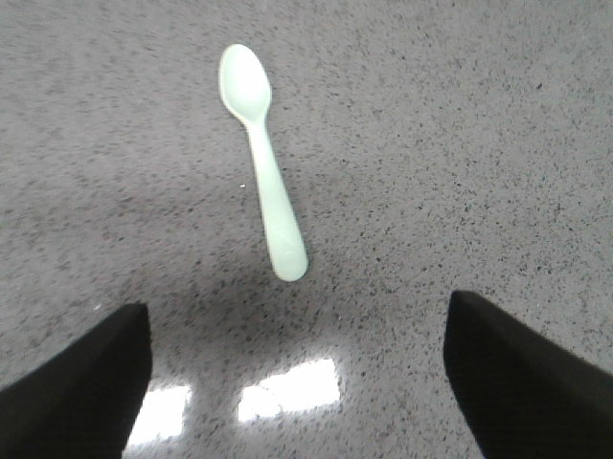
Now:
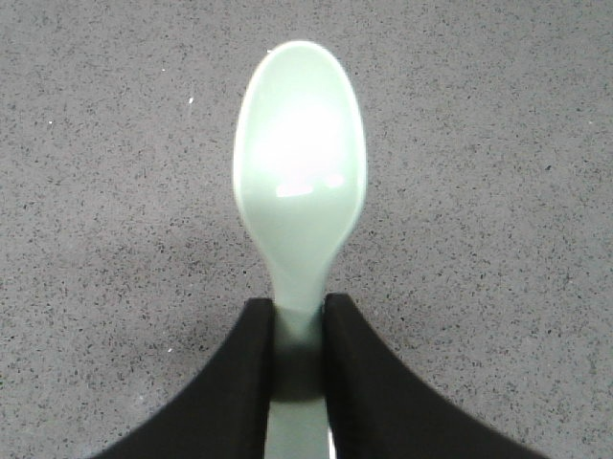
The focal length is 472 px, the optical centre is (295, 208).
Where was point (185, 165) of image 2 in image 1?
[111, 79]
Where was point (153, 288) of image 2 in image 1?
[77, 230]
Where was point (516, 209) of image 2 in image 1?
[503, 132]
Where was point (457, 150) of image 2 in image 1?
[438, 64]
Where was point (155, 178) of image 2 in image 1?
[73, 94]
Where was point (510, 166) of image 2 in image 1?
[497, 84]
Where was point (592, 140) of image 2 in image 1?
[584, 54]
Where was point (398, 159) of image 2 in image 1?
[372, 74]
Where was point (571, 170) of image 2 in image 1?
[562, 88]
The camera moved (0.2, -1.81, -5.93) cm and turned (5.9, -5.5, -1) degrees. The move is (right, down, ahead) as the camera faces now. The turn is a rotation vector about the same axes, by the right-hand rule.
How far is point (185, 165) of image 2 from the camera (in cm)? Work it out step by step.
In image 1: (111, 79)
Lens distortion: small
Without the rotation = (111, 79) rotated by (-5.9, 5.5, 1) degrees = (167, 131)
Disparity in y = 131 − 165 = -34 px
Pixels from centre = 131 − 208 = -77 px
Depth = (focal length × move down − pixels from centre × move ahead) ÷ disparity = (472 × (-1.81) − (-77) × (-5.93)) ÷ (-34) = (-854.32 − 456.61) ÷ (-34) = -1310.93 ÷ (-34) = 38.6 cm
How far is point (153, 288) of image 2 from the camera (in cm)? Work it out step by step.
In image 1: (77, 230)
Lens distortion: small
Without the rotation = (77, 230) rotated by (-5.9, 5.5, 1) degrees = (127, 274)
Disparity in x = 127 − 153 = -26 px
Pixels from centre = 127 − 295 = -168 px
Depth = (focal length × move right − pixels from centre × move ahead) ÷ disparity = (472 × 0.2 − (-168) × (-5.93)) ÷ (-26) = (94.4 − 996.24) ÷ (-26) = -901.84 ÷ (-26) = 34.7 cm
